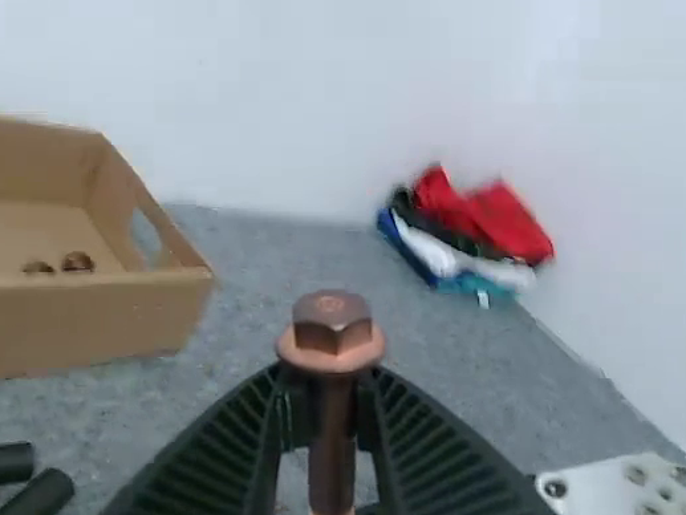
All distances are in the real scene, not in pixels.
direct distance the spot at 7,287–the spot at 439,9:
50.7 centimeters.
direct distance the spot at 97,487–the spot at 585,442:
43.6 centimeters.
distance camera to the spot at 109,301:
33.9 centimeters.
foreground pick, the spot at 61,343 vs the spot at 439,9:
The spot at 61,343.
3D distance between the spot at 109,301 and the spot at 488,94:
56.3 centimeters.
